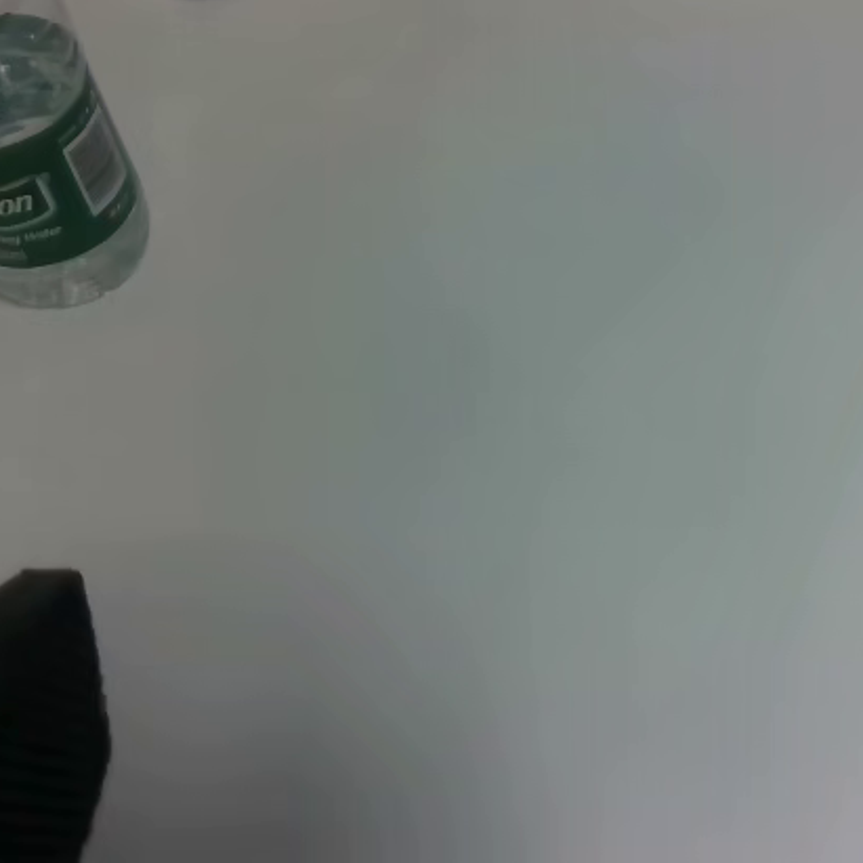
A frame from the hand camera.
Query: Say whether the bottle seen at (11,171) is left of the gripper.
A) Yes
B) No
Result: A)
Query: Tool tip moves 0.2 meters along its heading. Still short of the bottle seen at (11,171) afterwards?
A) No
B) Yes
Result: B)
